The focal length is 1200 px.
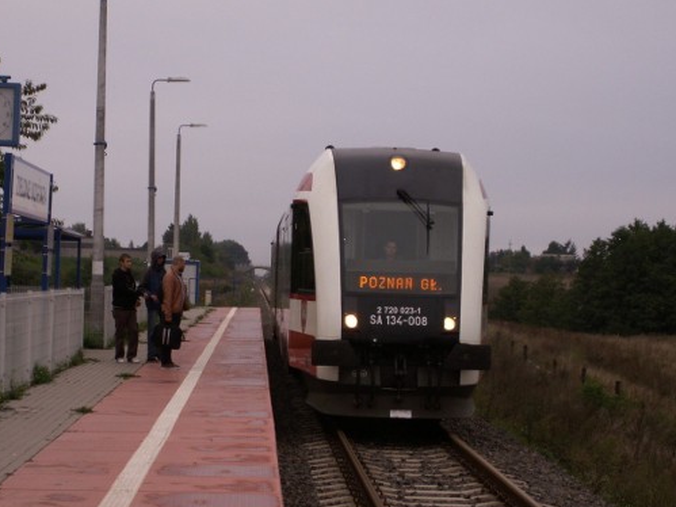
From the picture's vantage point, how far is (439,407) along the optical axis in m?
13.4

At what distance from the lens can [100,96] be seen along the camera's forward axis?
24172 millimetres

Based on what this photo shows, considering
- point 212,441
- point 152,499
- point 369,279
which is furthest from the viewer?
point 369,279

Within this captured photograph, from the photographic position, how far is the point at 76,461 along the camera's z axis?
9.72 metres

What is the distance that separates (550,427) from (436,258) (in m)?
3.99

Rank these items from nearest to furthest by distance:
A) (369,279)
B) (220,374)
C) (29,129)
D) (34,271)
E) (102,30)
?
(369,279) → (220,374) → (102,30) → (29,129) → (34,271)

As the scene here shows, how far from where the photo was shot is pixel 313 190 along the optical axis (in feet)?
45.0

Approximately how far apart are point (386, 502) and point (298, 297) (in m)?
4.87

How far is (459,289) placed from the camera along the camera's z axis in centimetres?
1345

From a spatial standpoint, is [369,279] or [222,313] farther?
[222,313]

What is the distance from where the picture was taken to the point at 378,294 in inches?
522

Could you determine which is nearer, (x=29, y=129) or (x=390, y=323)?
(x=390, y=323)

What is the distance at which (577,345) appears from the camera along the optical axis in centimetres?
4745

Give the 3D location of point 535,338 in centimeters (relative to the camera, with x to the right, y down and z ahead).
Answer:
(797, 342, 4854)

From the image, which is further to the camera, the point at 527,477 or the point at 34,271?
the point at 34,271

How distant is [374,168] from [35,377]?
19.6ft

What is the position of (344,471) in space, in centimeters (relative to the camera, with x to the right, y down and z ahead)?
(7, 213, 1173)

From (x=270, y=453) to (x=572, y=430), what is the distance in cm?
710

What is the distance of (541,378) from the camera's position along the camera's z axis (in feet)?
77.6

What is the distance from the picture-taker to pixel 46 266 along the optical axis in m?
21.2

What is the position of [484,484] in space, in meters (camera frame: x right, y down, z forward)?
(1.36, 2.15, 11.16)

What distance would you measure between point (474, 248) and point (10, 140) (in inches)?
236

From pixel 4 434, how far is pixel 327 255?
403cm
